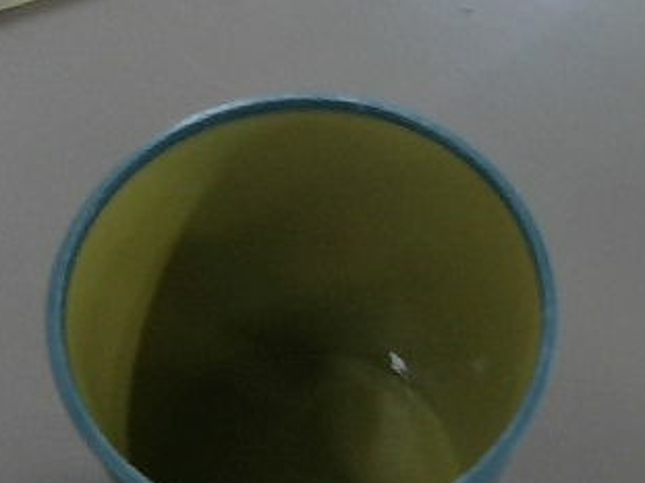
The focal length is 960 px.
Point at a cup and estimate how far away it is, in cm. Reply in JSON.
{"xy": [368, 262], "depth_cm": 20.0}
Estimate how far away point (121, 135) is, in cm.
38.8
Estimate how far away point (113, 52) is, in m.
0.429
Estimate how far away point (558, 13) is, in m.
0.637
